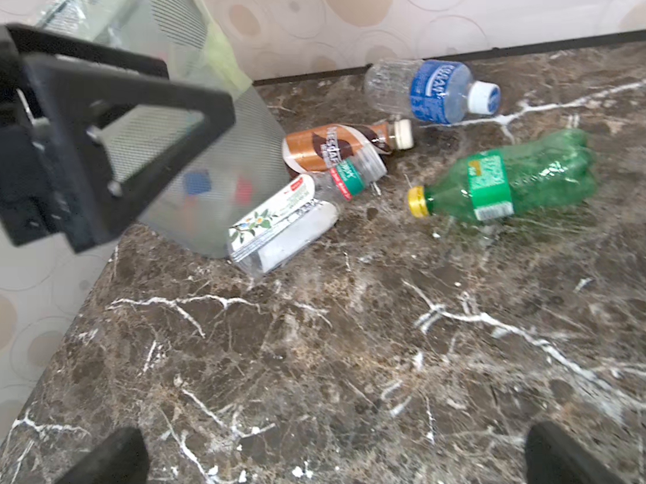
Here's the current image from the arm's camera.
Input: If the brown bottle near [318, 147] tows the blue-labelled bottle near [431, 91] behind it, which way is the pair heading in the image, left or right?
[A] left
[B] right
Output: A
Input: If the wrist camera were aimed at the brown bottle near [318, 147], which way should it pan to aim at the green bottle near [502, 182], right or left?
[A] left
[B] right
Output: B
